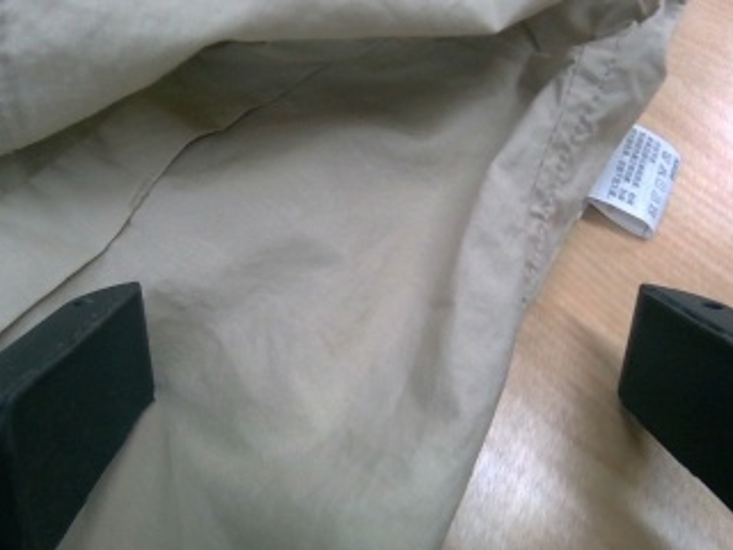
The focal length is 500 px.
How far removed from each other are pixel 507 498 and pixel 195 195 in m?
0.084

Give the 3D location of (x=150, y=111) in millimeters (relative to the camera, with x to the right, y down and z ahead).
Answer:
(-51, -39, 115)

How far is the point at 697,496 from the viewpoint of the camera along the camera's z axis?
9.1cm

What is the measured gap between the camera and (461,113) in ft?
0.386

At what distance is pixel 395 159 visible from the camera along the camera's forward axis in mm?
111

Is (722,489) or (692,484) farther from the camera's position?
(692,484)

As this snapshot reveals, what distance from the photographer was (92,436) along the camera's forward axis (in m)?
0.066

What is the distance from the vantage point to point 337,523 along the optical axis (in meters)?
0.076

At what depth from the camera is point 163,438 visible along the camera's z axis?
0.082m

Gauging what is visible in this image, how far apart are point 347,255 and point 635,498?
68 mm

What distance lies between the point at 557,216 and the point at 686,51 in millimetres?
85

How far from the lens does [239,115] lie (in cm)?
11.7

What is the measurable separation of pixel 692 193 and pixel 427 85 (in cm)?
6.8

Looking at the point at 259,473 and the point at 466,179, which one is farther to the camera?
the point at 466,179

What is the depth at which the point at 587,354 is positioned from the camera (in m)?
0.102

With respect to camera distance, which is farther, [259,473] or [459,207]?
[459,207]

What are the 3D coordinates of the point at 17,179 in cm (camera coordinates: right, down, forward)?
(-7.7, -2.1, 10.5)
